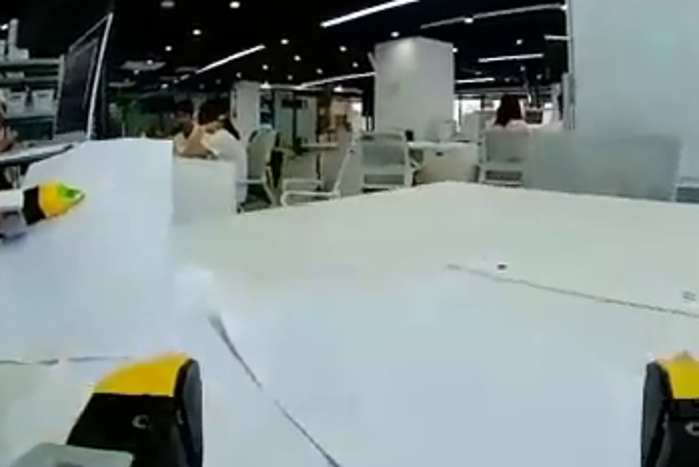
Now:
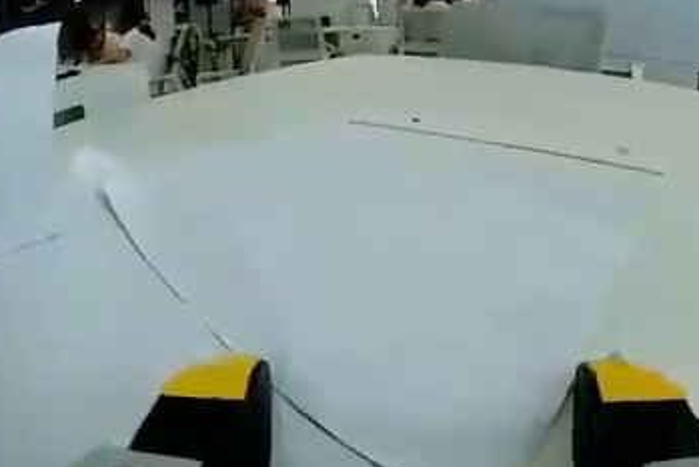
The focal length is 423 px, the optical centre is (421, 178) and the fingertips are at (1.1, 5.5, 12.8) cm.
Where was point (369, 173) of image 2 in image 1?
[467, 324]
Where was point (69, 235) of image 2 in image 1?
[186, 353]
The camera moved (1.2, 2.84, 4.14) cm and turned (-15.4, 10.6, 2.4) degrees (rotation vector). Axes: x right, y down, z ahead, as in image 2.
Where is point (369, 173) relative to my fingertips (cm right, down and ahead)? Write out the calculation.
In image 1: (467, 324)
Lens distortion: too large to triangulate
Depth ≈ 28.5 cm
Right of the camera = (x − centre x) × depth ÷ focal length = (369 − 421) × 28.5 ÷ 423 = -3.5 cm
Down from the camera = (y − centre y) × depth ÷ focal length = (173 − 178) × 28.5 ÷ 423 = -0.3 cm
Offset = (right, down, depth) − fingertips = (-3.5, -0.3, 28.5) − (1.1, 5.5, 12.8) = (-4.6, -5.8, 15.7) cm
Would the fingertips close on that exact spot? no
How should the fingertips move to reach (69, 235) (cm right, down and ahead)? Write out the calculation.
In image 1: (186, 353)
Lens distortion: too large to triangulate
Depth ≈ 18.6 cm
Right of the camera ≈ -21.2 cm
Down from the camera ≈ 3.4 cm
Offset = (right, down, depth) − fingertips = (-21.2, 3.4, 18.6) − (1.1, 5.5, 12.8) = (-22.3, -2.1, 5.8) cm
Would the fingertips close on that exact spot? no
